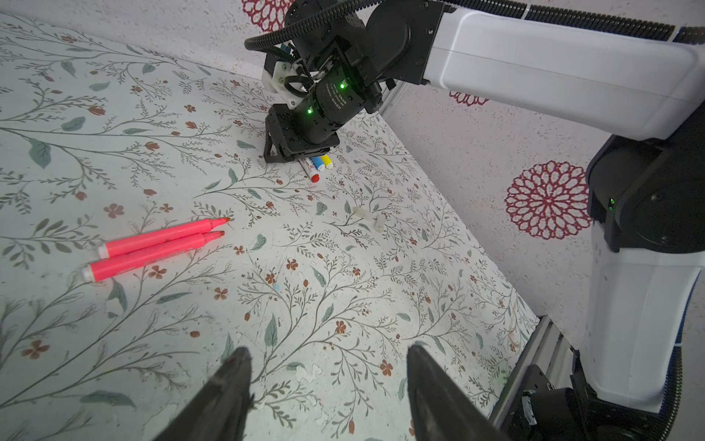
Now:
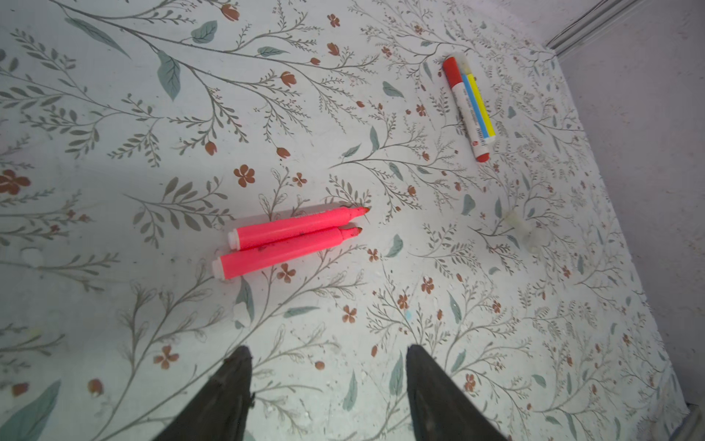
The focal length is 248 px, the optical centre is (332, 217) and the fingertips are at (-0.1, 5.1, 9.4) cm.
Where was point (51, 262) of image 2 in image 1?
out of view
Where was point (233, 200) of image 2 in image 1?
[103, 228]
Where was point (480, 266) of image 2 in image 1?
[337, 246]
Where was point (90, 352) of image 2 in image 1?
out of view
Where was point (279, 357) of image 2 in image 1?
[153, 333]
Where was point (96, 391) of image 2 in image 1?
out of view
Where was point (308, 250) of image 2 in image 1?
[174, 250]
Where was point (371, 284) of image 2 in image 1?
[240, 270]
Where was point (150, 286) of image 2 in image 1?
[19, 297]
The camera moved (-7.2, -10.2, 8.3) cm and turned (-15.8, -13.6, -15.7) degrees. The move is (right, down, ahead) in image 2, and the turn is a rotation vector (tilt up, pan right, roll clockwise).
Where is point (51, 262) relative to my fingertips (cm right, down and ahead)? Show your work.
In image 1: out of view, so can't triangulate
Estimated depth ≈ 13.9 cm
Right of the camera = (x − centre x) × depth ÷ focal length = (51 − 332) × 13.9 ÷ 248 = -15.7 cm
Down from the camera = (y − centre y) × depth ÷ focal length = (262 − 217) × 13.9 ÷ 248 = 2.5 cm
Offset = (right, down, depth) − fingertips = (-15.7, 2.5, 13.9) − (-0.1, 5.1, 9.4) = (-15.6, -2.6, 4.5) cm
Between the fingers? no
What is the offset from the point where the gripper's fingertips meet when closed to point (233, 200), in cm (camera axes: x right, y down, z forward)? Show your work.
In image 1: (103, 228)
Lens distortion: small
Corrected for the turn = (103, 228) rotated by (15.8, 13.6, 15.7) degrees = (198, 114)
Parallax in y = 114 − 200 = -86 px
Pixels from centre = 114 − 217 = -103 px
Depth = (focal length × move down − pixels from centre × move ahead) ÷ parallax = (248 × (-10.2) − (-103) × 8.3) ÷ (-86) = (-2529.6 − (-854.9)) ÷ (-86) = -1674.7 ÷ (-86) = 19.5 cm
Right of the camera = (x − centre x) × depth ÷ focal length = (233 − 332) × 19.5 ÷ 248 = -7.8 cm
Down from the camera = (y − centre y) × depth ÷ focal length = (200 − 217) × 19.5 ÷ 248 = -1.3 cm
Offset = (right, down, depth) − fingertips = (-7.8, -1.3, 19.5) − (-0.1, 5.1, 9.4) = (-7.7, -6.4, 10.1) cm
Between the fingers? no
